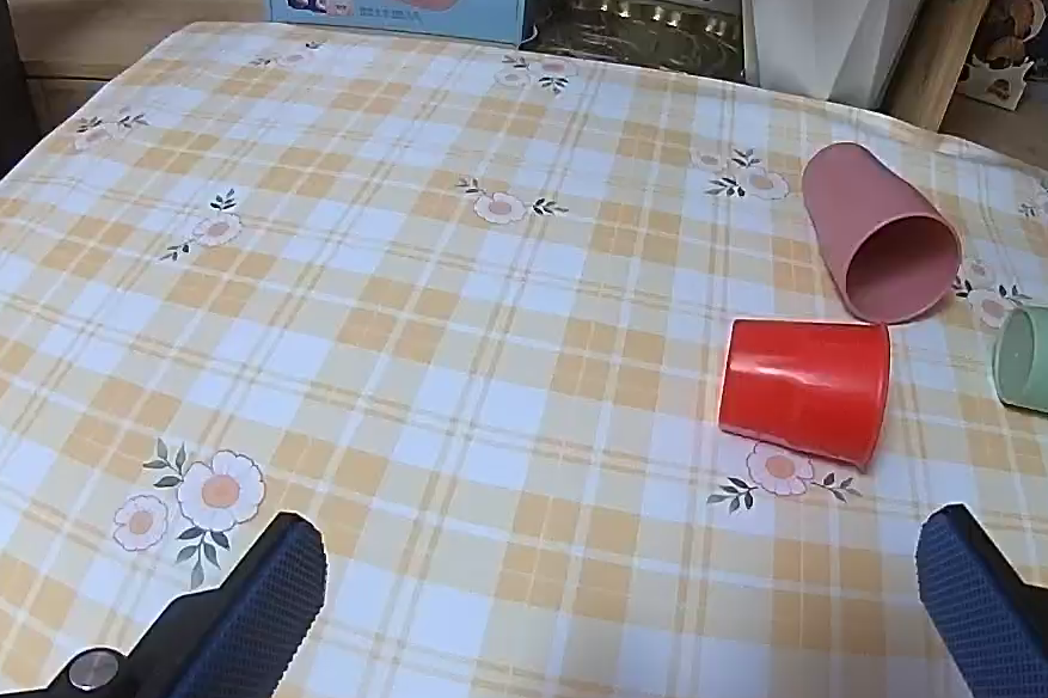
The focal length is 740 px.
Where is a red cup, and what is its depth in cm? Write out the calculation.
Position in the image: (797, 385)
Endpoints: (724, 375), (885, 398)
Apparent span = √((885 - 724)² + (398 - 375)²) = 163 px
Real span ≈ 6.7 cm
Depth = focal length × real span / apparent span = 740 × 6.7 / 163 = 30.4 cm
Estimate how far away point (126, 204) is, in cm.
38.5
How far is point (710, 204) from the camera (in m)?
0.460
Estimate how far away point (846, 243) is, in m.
0.372
